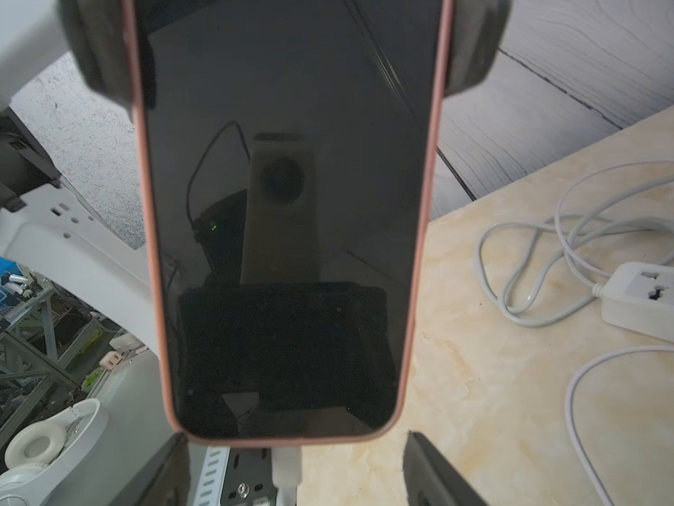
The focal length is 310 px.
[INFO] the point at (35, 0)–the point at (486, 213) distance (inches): 20.4
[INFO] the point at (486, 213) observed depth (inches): 19.4
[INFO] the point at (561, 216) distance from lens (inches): 16.5
